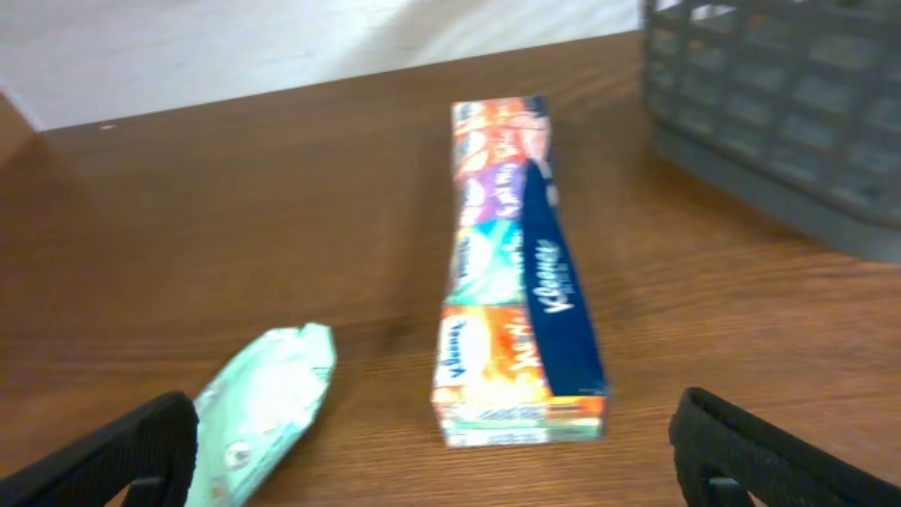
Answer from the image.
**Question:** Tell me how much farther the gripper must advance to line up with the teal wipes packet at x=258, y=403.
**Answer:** 10.0 centimetres forward.

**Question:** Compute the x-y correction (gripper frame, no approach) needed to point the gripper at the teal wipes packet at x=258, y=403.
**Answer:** Move 9.5 centimetres left and 9.4 centimetres down.

